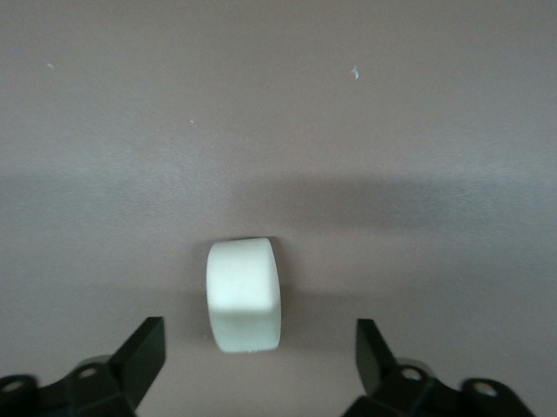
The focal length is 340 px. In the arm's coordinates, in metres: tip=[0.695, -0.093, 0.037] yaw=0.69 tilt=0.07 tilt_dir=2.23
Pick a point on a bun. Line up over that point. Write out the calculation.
Bun: pixel (244, 295)
Where the gripper would land: (260, 335)
Gap right in the image ~ -0.008 m
Gap up in the image ~ 0.021 m
Image right, in the arm's axes = (cos(yaw), sin(yaw)) = (cos(0.69), sin(0.69)) = (0.771, 0.637)
Image up, in the arm's axes = (-sin(yaw), cos(yaw)) = (-0.637, 0.771)
Move = gap right * image right + gap up * image up = -0.008 * (0.771, 0.637) + 0.021 * (-0.637, 0.771) = (-0.020, 0.011) m
Goal = tip + move = (0.695, -0.093) + (-0.020, 0.011) = (0.675, -0.082) m
Length of the move = sqrt((-0.020)**2 + 0.011**2) = 0.023 m
Already lined up (within 0.02 m)? 0.023 >= 0.02, so no
